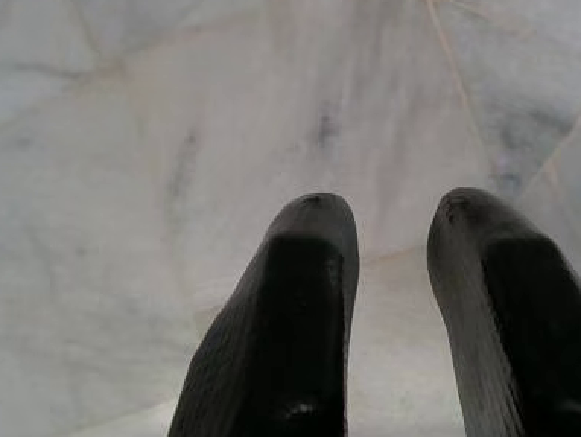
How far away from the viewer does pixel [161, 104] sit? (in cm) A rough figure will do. About 77 cm.
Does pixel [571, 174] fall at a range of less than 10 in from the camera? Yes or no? No.
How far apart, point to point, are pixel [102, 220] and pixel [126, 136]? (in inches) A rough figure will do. It's about 4 in.
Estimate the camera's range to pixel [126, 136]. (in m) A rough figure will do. Its depth is about 0.79 m.
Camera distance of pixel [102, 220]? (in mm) Roughly 797 mm.
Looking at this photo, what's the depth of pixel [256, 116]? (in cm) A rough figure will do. Somewhere near 73 cm.
